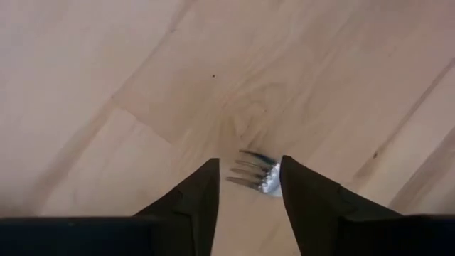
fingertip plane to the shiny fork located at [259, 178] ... 6.1 centimetres
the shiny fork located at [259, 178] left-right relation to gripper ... Right
